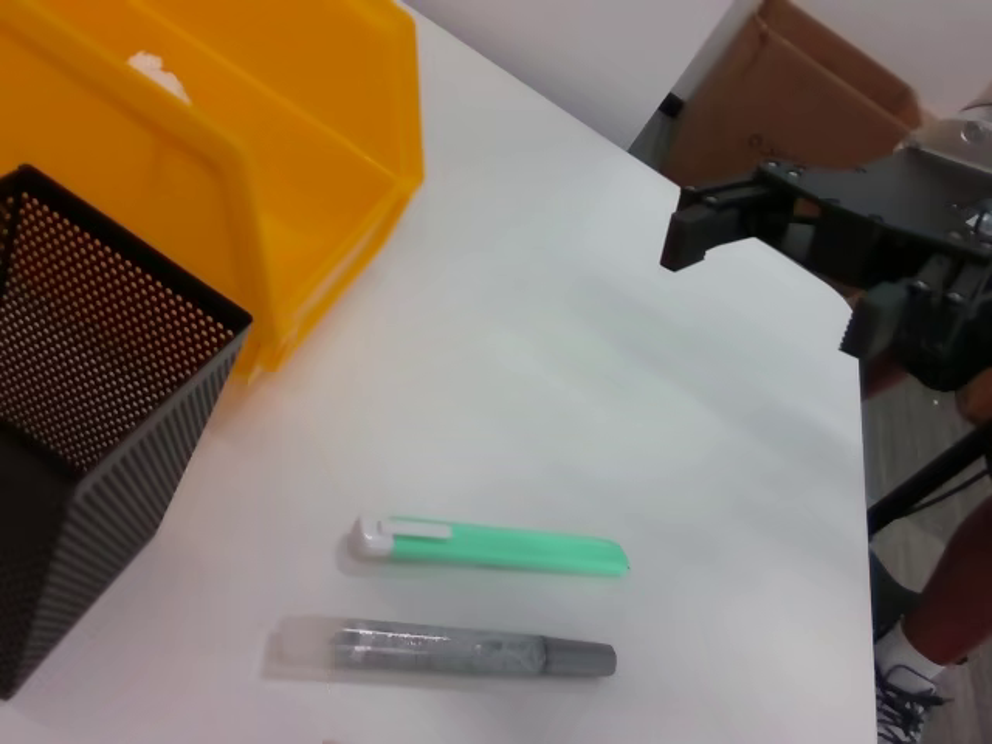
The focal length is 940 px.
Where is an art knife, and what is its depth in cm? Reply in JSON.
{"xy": [496, 549], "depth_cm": 37.2}
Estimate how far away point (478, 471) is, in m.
0.407
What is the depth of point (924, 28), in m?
2.375
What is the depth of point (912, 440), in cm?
207.9
